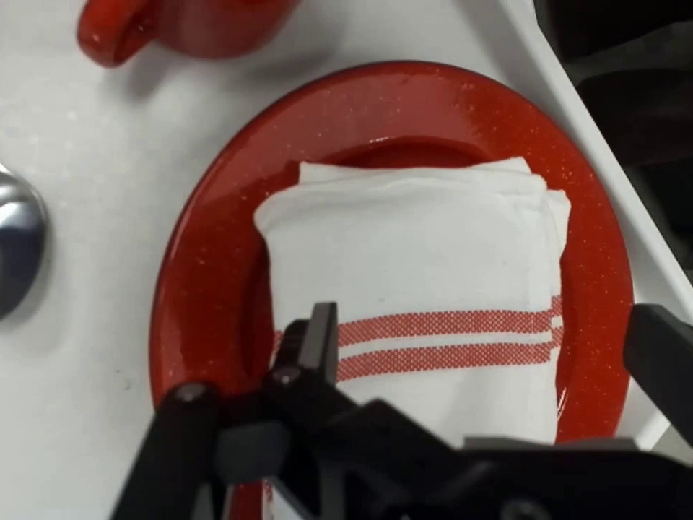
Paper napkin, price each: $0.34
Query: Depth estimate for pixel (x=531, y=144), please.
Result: About 10.7 inches.
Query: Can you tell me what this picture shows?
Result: It shows a folded white cloth with red stripes on a red plate, with part of a red handled object and a shiny metal item nearby on a white surface, and black gripper parts in front.
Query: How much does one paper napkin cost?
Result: One paper napkin costs $0.34.
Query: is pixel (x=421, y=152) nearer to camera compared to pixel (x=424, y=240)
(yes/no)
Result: No
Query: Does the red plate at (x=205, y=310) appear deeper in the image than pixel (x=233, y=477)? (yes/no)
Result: Yes
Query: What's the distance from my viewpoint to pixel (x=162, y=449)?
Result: 3.7 inches.
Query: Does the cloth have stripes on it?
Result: Yes, it has two red stripes across it.
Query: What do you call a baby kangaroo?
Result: A joey.
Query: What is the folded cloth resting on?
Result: A red plate.
